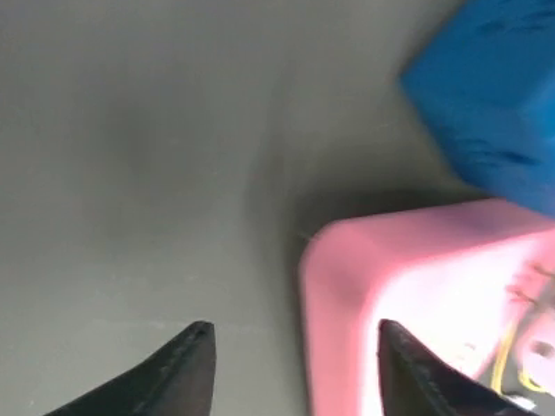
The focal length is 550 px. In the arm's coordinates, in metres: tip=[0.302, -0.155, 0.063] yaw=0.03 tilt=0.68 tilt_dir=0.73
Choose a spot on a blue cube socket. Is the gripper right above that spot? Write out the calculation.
Blue cube socket: at (548, 68)
Where the gripper would land: (225, 271)
Error right in the picture ≈ 0.077 m
Error up in the picture ≈ 0.066 m
Picture right, in the arm's axes = (cos(yaw), sin(yaw)) = (cos(0.03), sin(0.03)) = (1.000, 0.030)
Picture up, in the arm's axes = (-sin(yaw), cos(yaw)) = (-0.030, 1.000)
Move = error right × picture right + error up × picture up = 0.077 × (1.000, 0.030) + 0.066 × (-0.030, 1.000) = (0.075, 0.068) m
New position = tip + move = (0.302, -0.155) + (0.075, 0.068) = (0.377, -0.087) m
Length of the move = √(0.075² + 0.068²) = 0.101 m
Lined up (within 0.02 m)? 0.101 ≥ 0.02, so no
